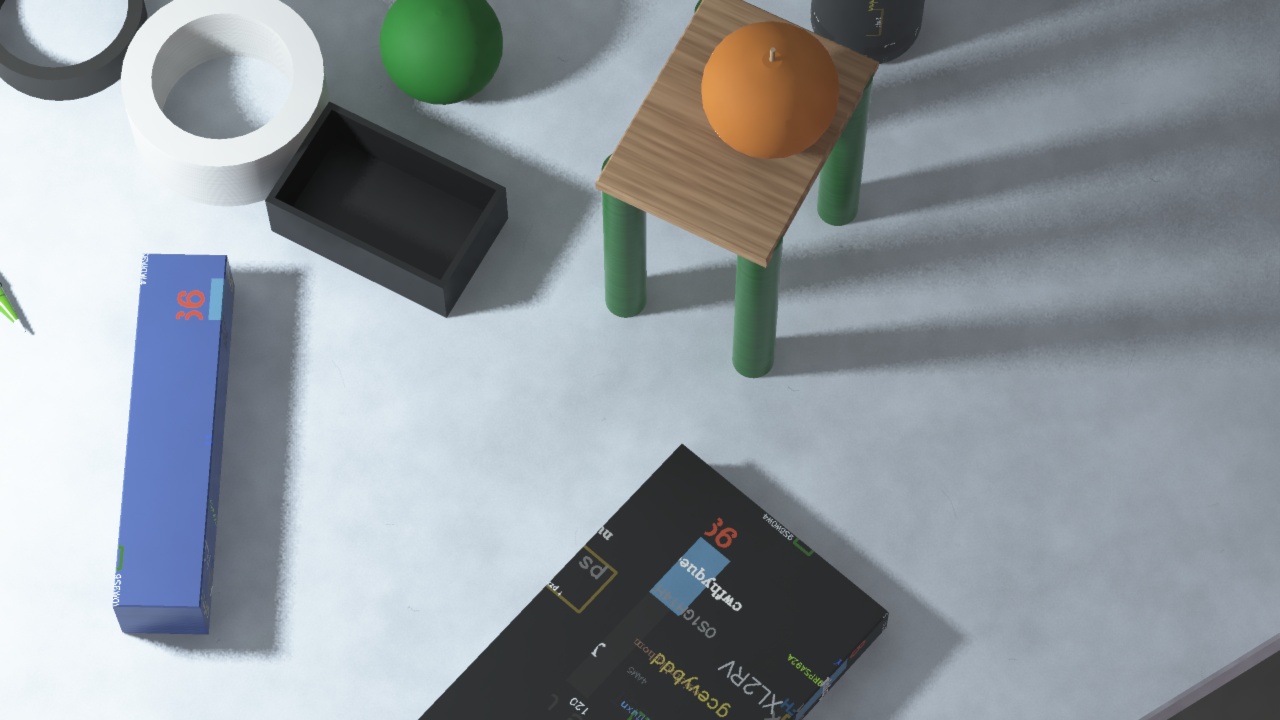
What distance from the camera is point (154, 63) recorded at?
2.009 meters

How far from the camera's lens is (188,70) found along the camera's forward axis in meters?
2.059

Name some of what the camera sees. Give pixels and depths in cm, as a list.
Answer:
- ball (441,48): 199.5 cm
- tray (387,209): 202.2 cm

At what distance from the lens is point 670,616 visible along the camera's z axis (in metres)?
1.906

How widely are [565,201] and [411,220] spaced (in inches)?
3.29

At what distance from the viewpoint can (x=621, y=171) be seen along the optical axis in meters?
1.863

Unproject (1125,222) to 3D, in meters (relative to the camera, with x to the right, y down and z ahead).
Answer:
(0.261, -0.074, 2.021)

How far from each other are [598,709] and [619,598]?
60mm

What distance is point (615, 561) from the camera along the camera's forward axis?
1919 millimetres

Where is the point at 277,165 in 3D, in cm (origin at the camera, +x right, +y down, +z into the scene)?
(-19.3, -10.4, 200.1)

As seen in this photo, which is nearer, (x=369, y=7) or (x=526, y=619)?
(x=526, y=619)

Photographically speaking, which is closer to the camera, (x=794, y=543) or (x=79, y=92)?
(x=794, y=543)

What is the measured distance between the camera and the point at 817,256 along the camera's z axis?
2013 mm

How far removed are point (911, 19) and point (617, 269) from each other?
0.733ft

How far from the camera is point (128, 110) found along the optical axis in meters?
1.996

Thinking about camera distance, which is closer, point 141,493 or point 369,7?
point 141,493

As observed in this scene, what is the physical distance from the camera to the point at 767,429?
6.471 feet

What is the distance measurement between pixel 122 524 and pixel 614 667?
0.260 meters
